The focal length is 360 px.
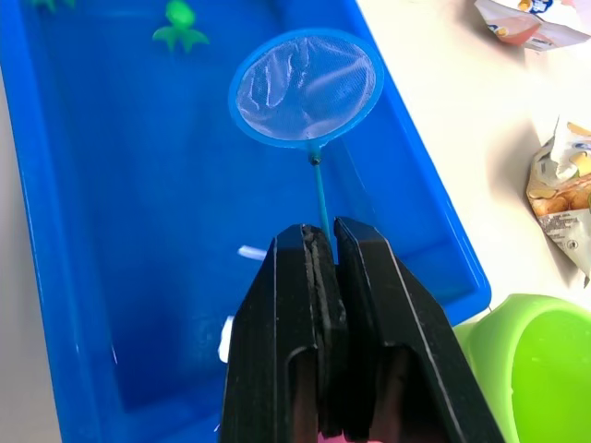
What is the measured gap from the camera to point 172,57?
8.74 inches

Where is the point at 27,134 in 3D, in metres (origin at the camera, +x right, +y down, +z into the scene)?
(-0.089, -0.028, 0.118)

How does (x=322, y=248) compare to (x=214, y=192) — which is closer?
(x=322, y=248)

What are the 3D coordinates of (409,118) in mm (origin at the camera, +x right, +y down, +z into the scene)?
(64, -57, 205)

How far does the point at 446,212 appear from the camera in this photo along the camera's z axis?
7.57 inches

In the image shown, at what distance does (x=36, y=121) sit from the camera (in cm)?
12.0

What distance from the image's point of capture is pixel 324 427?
63 mm

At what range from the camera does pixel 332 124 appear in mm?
169

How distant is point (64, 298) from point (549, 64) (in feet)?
1.917

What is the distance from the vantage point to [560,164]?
32.2 centimetres

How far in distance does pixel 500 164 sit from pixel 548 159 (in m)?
0.042

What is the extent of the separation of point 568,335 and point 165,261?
21.2cm

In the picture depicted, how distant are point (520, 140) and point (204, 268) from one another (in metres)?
0.371

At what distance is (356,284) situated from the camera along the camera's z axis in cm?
6.5

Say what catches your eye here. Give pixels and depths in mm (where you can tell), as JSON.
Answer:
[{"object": "fish", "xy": [181, 17], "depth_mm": 217}, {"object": "blue-rimmed net hoop", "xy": [305, 89]}]

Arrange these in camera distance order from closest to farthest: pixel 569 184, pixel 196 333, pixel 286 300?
pixel 286 300 → pixel 196 333 → pixel 569 184

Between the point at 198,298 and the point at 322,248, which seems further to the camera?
the point at 198,298

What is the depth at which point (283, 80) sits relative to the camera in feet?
0.579
